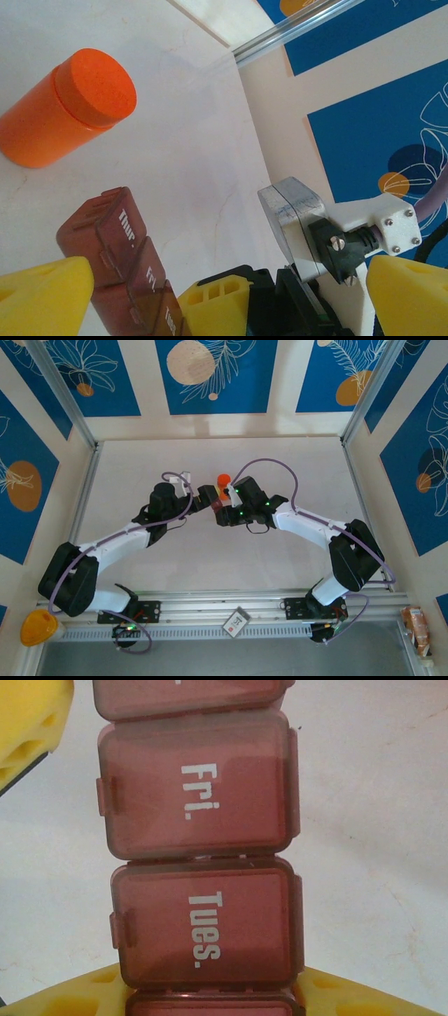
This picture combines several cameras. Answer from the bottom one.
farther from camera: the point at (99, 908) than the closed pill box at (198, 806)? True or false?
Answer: true
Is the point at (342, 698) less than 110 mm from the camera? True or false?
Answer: false
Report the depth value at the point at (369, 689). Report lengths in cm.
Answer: 19.0
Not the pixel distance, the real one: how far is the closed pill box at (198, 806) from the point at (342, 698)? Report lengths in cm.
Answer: 16.5
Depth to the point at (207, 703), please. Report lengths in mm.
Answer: 65
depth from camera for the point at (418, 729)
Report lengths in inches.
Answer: 6.9
